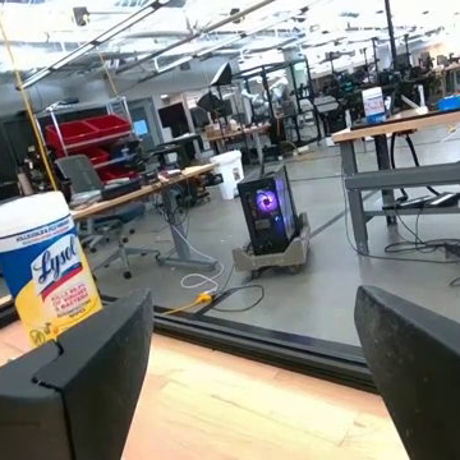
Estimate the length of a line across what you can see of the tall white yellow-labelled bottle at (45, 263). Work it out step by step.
Actual size ≈ 9.8 cm
Endpoints: (5, 279), (81, 250)
Apparent size = √((81 - 5)² + (279 - 250)²) = 81 px
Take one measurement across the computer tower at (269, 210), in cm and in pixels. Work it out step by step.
Actual size ≈ 48.0 cm
Endpoints: (262, 177), (278, 252)
Apparent size = √((278 - 262)² + (252 - 177)²) = 77 px
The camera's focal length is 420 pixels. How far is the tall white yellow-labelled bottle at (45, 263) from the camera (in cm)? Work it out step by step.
Distance = focal length × actual size / apparent size = 420 × 9.8 / 81 = 50.8 cm
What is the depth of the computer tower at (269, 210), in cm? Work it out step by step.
Distance = focal length × actual size / apparent size = 420 × 48.0 / 77 = 261.8 cm
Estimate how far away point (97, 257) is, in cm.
390.9
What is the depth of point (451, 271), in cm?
215.1
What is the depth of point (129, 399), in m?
0.087
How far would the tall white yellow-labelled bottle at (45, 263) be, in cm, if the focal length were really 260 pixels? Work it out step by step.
Distance = focal length × actual size / apparent size = 260 × 9.8 / 81 = 31.5 cm
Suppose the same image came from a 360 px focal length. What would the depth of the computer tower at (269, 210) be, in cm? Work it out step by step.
Distance = focal length × actual size / apparent size = 360 × 48.0 / 77 = 224.4 cm
